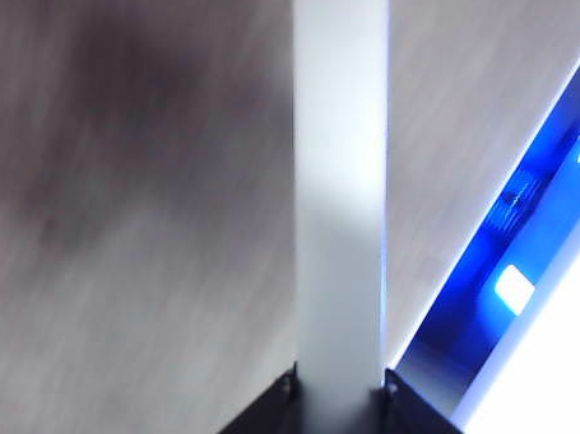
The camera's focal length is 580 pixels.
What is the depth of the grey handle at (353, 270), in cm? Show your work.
True size ≈ 1.7 cm
Opposite edges: (298, 270), (386, 271)
Size in the image = √((386 − 298)² + (271 − 270)²) = 88 px
Distance from the camera = focal length × true size ÷ size in the image = 580 × 1.7 ÷ 88 = 11.2 cm
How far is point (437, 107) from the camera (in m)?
0.225
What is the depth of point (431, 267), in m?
0.235
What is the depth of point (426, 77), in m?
0.223
